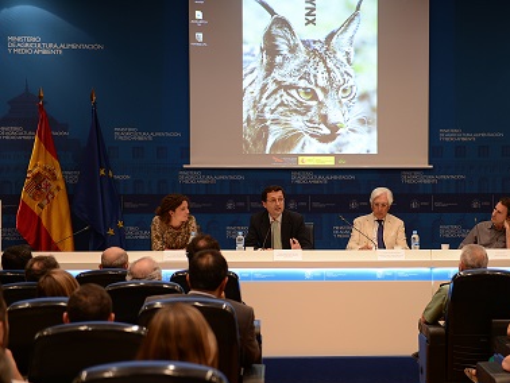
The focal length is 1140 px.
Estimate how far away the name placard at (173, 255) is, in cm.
820.0
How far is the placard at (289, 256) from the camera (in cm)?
880.0
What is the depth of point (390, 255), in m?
8.825
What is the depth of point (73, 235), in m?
8.460
